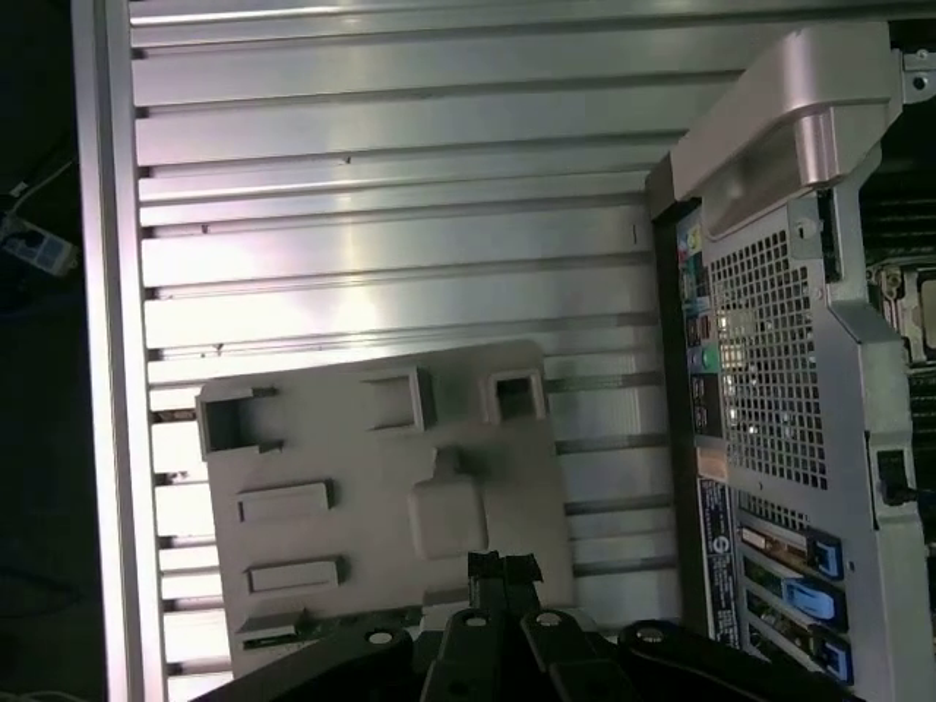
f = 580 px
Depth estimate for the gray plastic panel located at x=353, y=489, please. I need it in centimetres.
The gray plastic panel located at x=353, y=489 sits about 35.8 cm away.

